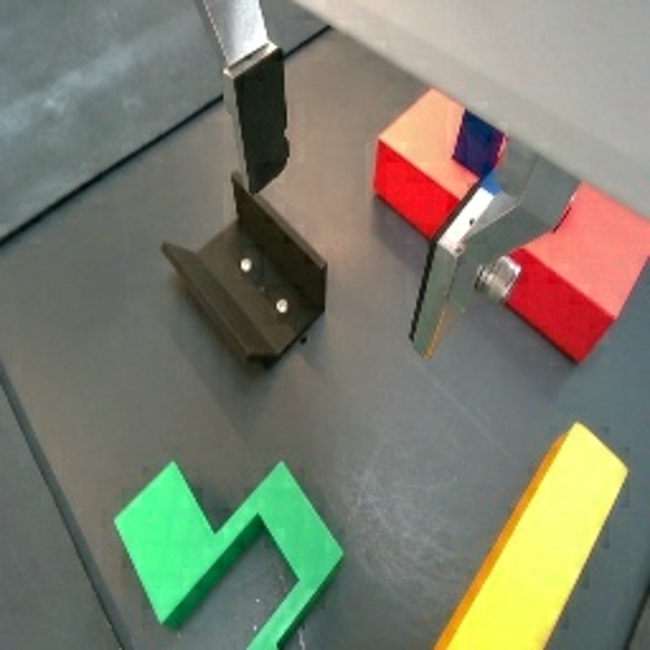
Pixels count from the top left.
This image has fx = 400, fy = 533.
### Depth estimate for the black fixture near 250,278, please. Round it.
roughly 37 cm

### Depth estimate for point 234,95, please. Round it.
roughly 15 cm

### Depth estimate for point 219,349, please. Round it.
roughly 34 cm

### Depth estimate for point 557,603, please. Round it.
roughly 23 cm

